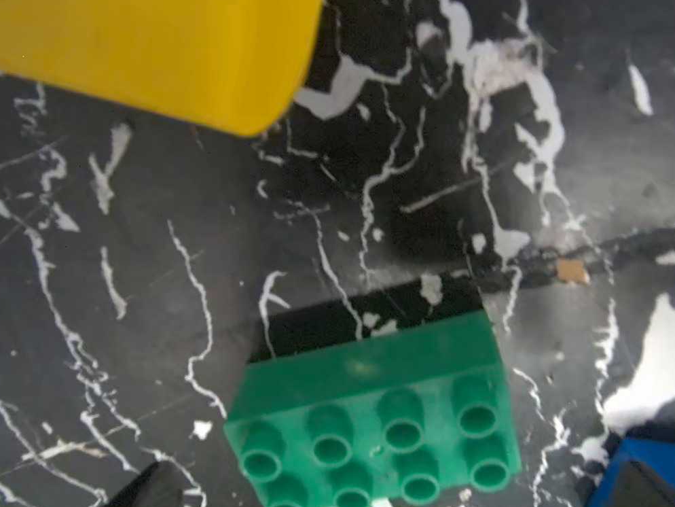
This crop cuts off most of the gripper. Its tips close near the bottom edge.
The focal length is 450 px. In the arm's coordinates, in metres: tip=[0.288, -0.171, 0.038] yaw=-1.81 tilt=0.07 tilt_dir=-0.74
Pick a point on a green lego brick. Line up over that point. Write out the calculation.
Green lego brick: pixel (374, 418)
Going straight down, the gripper lands at: (397, 465)
Offset right in the picture: about -0.005 m
Offset up in the picture: about 0.010 m
Picture right, in the arm's axes = (cos(yaw), sin(yaw)) = (cos(-1.81), sin(-1.81)) = (-0.237, -0.972)
Picture up, in the arm's axes = (-sin(yaw), cos(yaw)) = (0.972, -0.237)
Move = offset right * picture right + offset up * picture up = -0.005 * (-0.237, -0.972) + 0.010 * (0.972, -0.237) = (0.011, 0.002) m
New position = tip + move = (0.288, -0.171) + (0.011, 0.002) = (0.299, -0.169) m
Length of the move = sqrt(0.011^2 + 0.002^2) = 0.011 m
Already lined up (within 0.02 m)? 0.011 < 0.02, so yes
